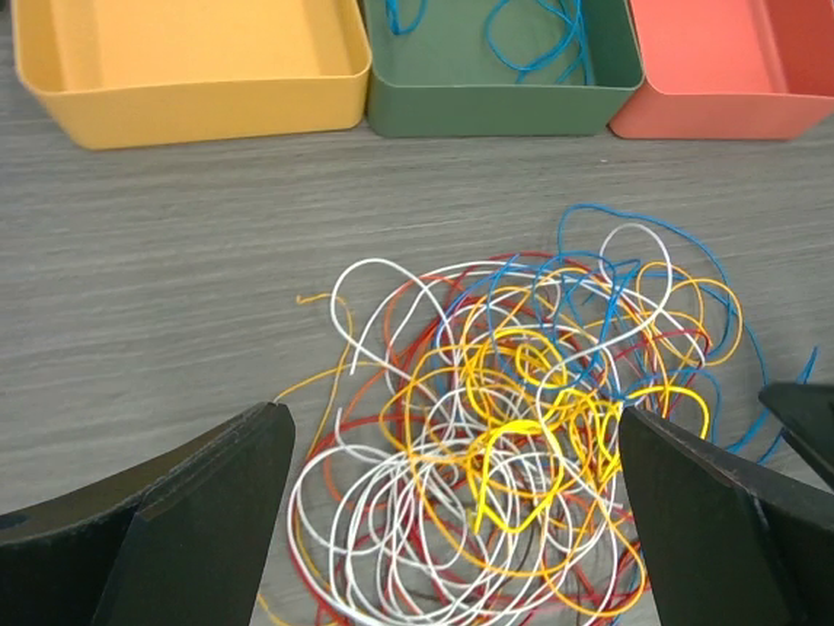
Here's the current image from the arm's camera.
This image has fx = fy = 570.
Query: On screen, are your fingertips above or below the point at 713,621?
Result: above
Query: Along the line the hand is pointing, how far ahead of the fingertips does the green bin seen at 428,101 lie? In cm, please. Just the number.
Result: 26.3
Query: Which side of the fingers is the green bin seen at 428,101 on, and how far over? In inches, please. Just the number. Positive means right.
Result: -0.7
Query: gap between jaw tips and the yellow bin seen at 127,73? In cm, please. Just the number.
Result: 35.4
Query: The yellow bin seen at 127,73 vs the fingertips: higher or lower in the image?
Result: higher
